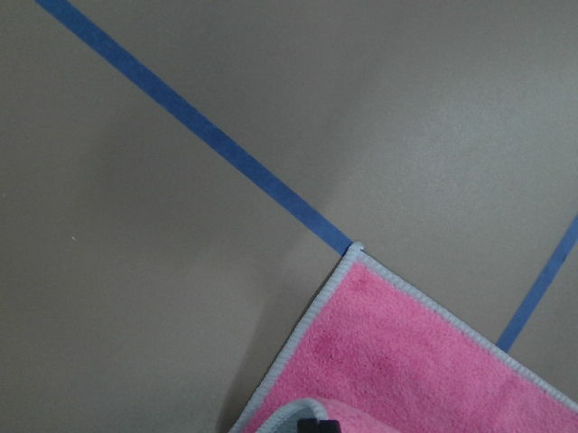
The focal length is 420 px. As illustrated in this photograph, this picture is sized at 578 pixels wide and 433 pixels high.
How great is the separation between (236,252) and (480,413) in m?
0.174

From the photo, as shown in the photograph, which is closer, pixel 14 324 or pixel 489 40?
pixel 14 324

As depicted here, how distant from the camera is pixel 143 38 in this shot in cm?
20.8

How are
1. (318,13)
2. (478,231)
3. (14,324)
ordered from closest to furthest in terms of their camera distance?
(14,324)
(318,13)
(478,231)

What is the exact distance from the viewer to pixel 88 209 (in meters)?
0.203

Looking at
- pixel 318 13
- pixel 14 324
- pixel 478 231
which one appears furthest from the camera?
pixel 478 231

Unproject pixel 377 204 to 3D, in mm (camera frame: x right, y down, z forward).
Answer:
(49, -8, 234)

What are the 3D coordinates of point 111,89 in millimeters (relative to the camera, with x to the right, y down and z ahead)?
(-87, -63, 205)

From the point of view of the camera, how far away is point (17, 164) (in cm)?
19.6

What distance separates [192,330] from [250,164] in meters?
0.090

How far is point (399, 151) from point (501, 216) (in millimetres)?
75

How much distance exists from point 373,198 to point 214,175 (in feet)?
0.288

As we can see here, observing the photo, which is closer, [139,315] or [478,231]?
[139,315]

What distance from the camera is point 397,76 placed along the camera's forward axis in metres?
0.236

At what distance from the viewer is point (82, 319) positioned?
0.666 feet

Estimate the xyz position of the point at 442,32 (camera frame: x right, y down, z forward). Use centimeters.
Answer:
(8.8, -10.7, 24.1)

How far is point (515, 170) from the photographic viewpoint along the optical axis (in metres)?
0.252

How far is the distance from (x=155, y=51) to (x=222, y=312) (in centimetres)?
13.6

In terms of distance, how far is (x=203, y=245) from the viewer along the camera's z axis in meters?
0.214

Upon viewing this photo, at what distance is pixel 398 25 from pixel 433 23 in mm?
21

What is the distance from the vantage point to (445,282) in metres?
0.243

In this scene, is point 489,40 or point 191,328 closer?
point 191,328

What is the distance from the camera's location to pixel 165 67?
21.0 centimetres
